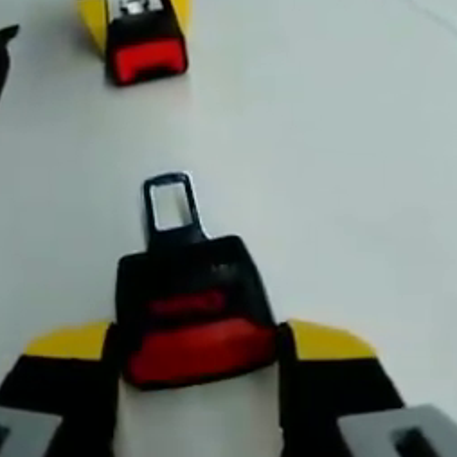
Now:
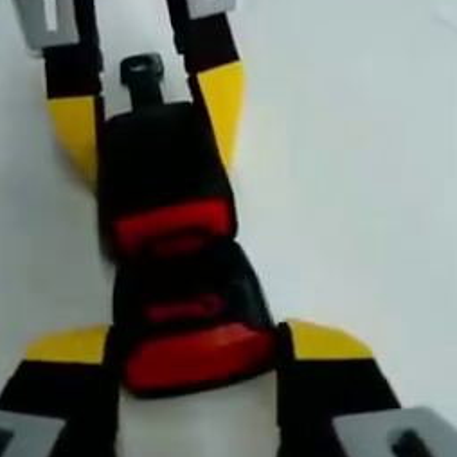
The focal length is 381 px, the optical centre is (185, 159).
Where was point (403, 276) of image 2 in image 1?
[298, 88]
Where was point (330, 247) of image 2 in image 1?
[248, 75]
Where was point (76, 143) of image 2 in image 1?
[94, 26]
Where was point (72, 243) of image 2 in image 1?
[86, 83]
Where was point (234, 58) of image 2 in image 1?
out of view
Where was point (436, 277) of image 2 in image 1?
[323, 90]
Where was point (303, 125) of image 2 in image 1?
[237, 26]
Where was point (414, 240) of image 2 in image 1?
[307, 73]
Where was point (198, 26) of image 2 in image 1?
out of view
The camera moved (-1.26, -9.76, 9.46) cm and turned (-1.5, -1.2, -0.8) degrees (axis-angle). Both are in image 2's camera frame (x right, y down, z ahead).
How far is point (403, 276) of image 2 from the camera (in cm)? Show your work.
Same point in image 1: (298, 88)
Lens distortion: too large to triangulate
Depth by eye ≈ 13.2 cm
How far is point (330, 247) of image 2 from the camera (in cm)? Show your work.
Same point in image 1: (248, 75)
Lens distortion: too large to triangulate
Depth by eye ≈ 14.7 cm
